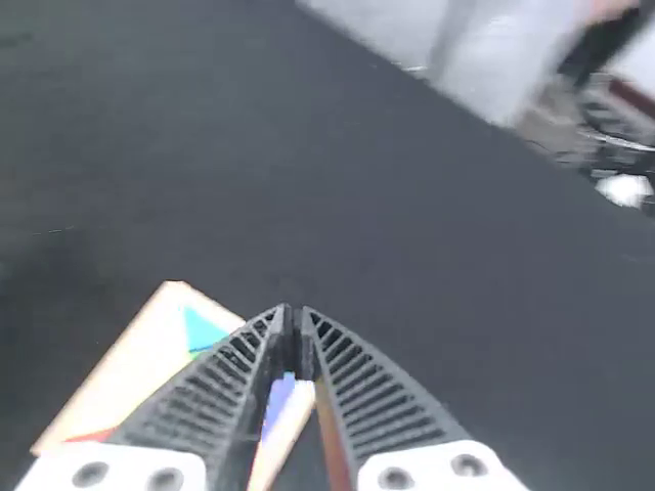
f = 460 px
What's the distance to the square wooden tray at pixel (138, 353) from the camera position? Give it in cm. Answer: 29.0cm
camera distance: the spot at pixel (437, 105) less than the black table at pixel (206, 153)? Answer: no
The spot at pixel (562, 310) and the spot at pixel (113, 344): which of them is farther from the lens? Answer: the spot at pixel (562, 310)
In terms of distance from the camera, by what margin does the spot at pixel (614, 275) exceed the spot at pixel (256, 337)? Give it in cm. Answer: 27.2cm
Tell me the distance from the viewpoint to the spot at pixel (266, 199). Give it in cm. Answer: 35.0cm
Determine whether the spot at pixel (35, 159) is positioned at a distance of less than 40cm from the camera. Answer: yes
